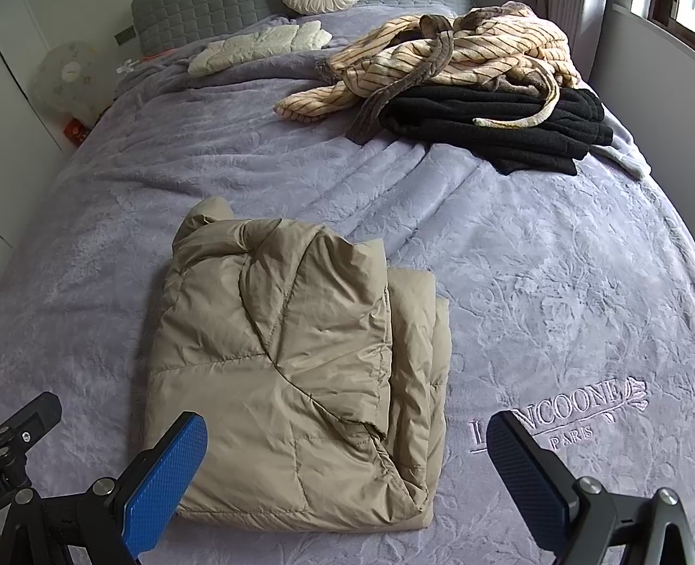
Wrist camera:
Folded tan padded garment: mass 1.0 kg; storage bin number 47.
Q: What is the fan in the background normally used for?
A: Moving air to cool people
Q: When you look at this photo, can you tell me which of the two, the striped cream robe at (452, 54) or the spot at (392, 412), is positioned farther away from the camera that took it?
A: the striped cream robe at (452, 54)
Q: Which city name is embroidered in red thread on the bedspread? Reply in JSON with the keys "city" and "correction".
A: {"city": "Paris", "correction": "The embroidery is pale pinkish-white, not red."}
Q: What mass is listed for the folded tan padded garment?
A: The listed mass is 1.0 kg.
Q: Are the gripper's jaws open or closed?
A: The gripper's jaws are open.
